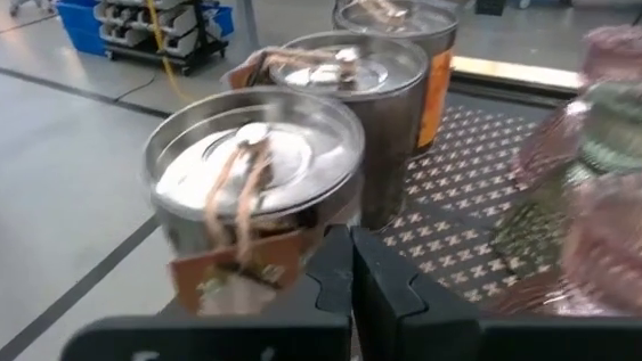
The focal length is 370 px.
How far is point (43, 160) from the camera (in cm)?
196.6
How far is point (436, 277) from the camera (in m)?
0.19
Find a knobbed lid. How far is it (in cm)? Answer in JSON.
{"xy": [310, 128], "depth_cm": 14.0}
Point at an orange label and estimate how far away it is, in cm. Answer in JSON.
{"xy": [440, 73], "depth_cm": 22.8}
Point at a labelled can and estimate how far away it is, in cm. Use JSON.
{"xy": [401, 17], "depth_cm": 23.3}
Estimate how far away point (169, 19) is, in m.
2.54
